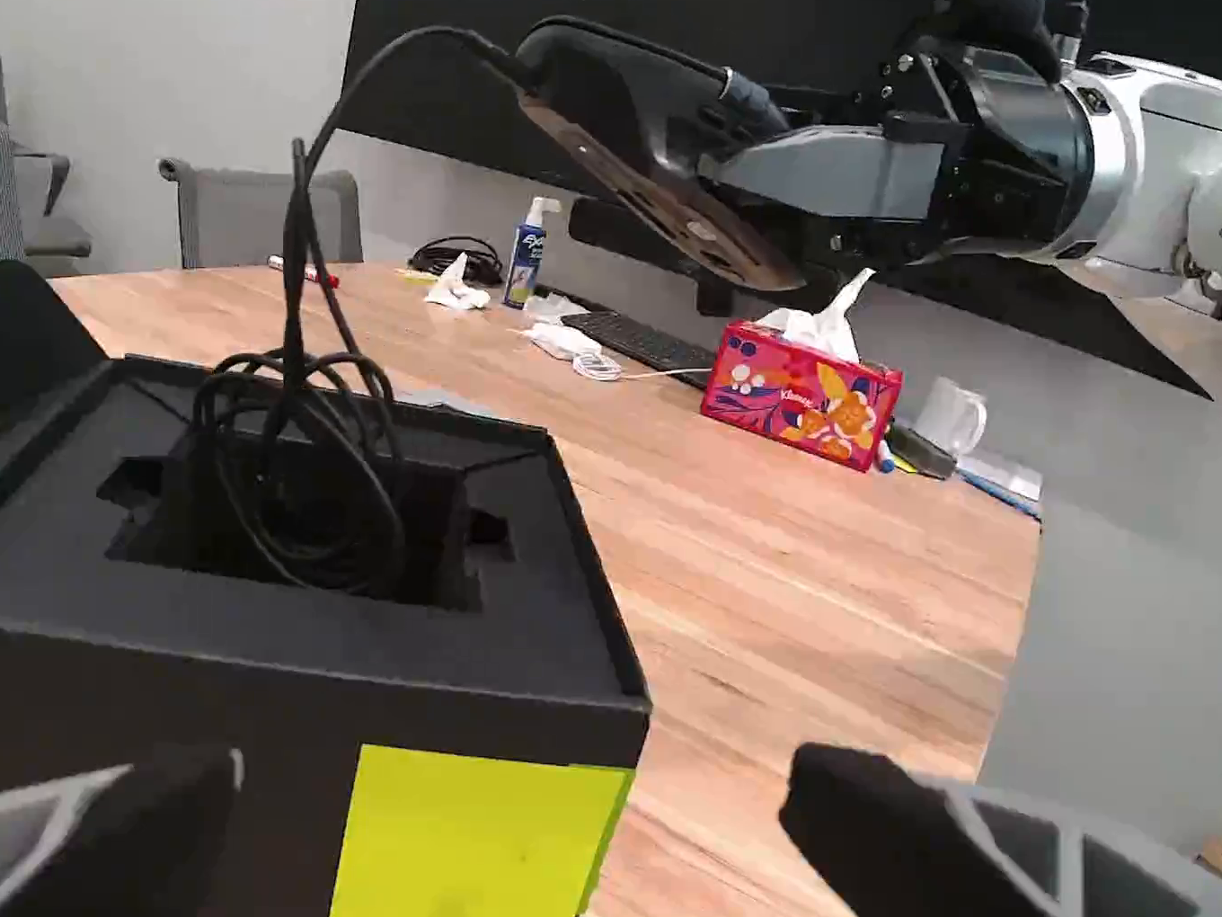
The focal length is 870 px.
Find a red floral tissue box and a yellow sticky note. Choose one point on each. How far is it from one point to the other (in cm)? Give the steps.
Red floral tissue box: pixel (827, 405), depth: about 108.2 cm
Yellow sticky note: pixel (467, 851), depth: about 25.8 cm
Gap across the image: about 47.2 cm
Depth gap = 108.2 - 25.8 = 82.4 cm
Straight-line distance = sqrt(gap across the image^2 + depth gap^2) = sqrt(47.2^2 + 82.4^2) = 95.0 cm
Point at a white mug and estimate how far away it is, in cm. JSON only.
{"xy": [954, 412], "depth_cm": 123.7}
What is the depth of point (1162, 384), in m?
1.213
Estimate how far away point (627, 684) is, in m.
0.261
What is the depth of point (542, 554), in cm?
33.5
